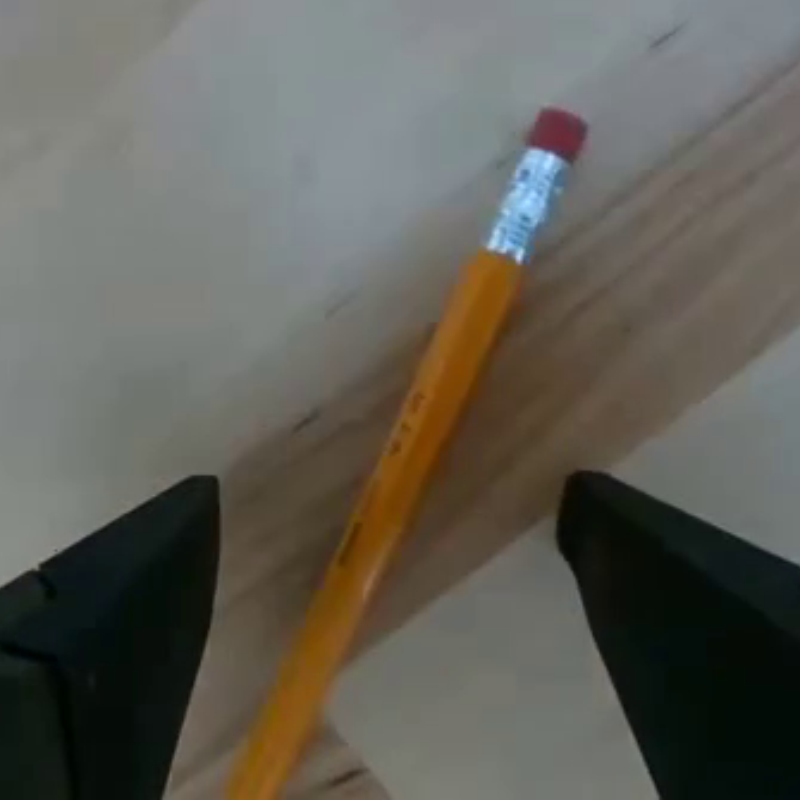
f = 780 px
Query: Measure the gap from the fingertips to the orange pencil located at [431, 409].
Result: Distance from the claw tips to the orange pencil located at [431, 409] is estimated at 1.7 centimetres.
